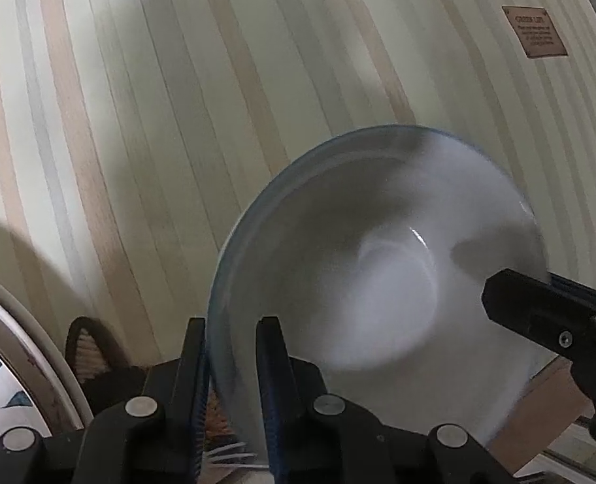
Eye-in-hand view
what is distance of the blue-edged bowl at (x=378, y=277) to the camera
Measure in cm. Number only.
15.8
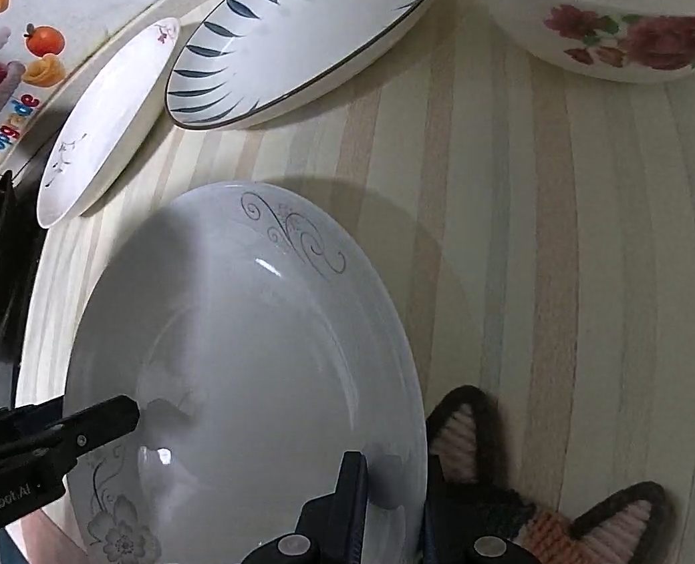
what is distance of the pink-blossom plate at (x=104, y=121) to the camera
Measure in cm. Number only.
34.6
